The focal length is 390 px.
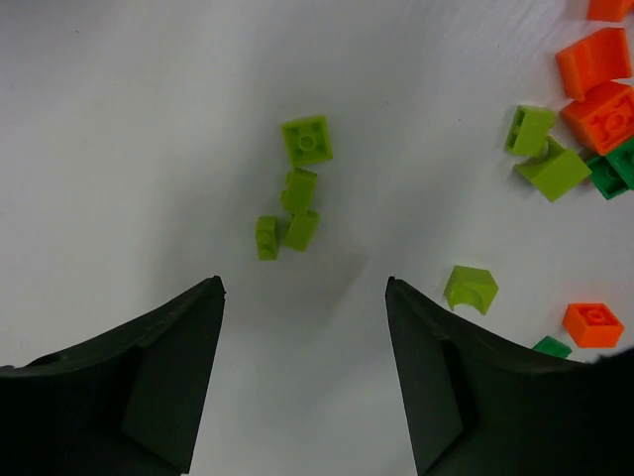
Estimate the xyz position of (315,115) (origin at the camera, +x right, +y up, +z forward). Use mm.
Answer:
(-2, 44, 138)

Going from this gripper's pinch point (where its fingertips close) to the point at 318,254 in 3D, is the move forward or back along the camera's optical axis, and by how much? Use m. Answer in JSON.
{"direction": "forward", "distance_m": 0.020}

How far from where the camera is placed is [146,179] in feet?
0.503

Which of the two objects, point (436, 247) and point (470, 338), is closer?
point (470, 338)

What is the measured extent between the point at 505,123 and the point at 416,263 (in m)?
0.066

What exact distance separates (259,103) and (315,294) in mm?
88

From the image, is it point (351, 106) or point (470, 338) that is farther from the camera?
point (351, 106)

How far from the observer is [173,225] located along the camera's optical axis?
6.44 inches

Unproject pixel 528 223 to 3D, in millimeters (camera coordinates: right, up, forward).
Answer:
(85, 6, 158)

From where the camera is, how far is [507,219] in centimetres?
15.7

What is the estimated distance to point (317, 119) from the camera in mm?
135

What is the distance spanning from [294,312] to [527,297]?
109 millimetres

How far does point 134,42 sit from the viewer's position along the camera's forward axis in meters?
0.128

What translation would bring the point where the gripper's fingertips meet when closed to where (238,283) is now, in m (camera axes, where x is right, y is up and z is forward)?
(-0.031, -0.002, 0.029)

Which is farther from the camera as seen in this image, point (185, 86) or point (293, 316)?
point (293, 316)

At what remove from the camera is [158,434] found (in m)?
0.096

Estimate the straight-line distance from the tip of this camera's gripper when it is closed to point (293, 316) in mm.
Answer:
44

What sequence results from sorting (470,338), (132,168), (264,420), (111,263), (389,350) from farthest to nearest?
(264,420) > (389,350) > (111,263) > (132,168) > (470,338)

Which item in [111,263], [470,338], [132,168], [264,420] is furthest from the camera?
[264,420]

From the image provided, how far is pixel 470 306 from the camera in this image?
0.179 metres

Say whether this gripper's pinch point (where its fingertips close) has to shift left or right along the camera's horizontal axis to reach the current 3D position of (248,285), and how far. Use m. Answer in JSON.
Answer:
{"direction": "left", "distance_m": 0.027}

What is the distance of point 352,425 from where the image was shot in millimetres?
232

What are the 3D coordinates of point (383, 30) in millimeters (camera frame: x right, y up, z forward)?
(20, 67, 124)

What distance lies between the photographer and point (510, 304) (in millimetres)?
180

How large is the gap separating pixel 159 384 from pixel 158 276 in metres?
0.089

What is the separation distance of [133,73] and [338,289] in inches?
4.62

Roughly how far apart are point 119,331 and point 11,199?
11.1 cm
